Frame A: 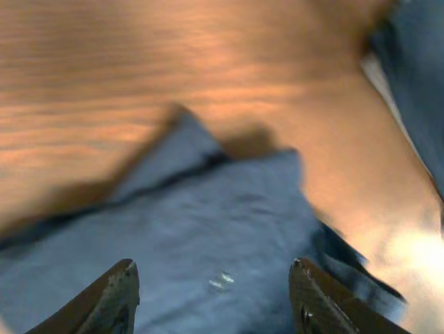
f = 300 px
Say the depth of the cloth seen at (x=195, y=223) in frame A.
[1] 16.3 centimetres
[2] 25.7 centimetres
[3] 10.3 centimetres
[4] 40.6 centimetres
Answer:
2
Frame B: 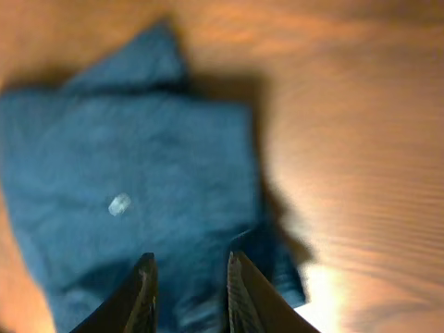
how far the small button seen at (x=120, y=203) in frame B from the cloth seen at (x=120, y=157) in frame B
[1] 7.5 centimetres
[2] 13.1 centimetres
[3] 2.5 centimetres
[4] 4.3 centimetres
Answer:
4
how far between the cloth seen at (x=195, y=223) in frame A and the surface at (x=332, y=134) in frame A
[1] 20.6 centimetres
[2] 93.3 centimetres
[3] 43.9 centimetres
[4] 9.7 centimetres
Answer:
1
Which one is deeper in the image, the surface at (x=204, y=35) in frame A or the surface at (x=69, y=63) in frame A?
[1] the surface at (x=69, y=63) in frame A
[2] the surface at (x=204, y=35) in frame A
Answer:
2
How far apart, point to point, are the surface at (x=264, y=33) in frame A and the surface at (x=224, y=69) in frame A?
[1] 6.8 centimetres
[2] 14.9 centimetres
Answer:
1
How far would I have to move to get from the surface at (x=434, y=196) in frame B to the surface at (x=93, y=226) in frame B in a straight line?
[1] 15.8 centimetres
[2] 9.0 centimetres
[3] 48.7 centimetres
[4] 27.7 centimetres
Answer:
4
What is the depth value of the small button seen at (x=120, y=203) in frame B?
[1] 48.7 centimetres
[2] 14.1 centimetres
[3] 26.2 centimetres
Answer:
3
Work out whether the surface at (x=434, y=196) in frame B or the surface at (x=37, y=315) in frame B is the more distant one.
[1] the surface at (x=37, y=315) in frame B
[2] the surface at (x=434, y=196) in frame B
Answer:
1
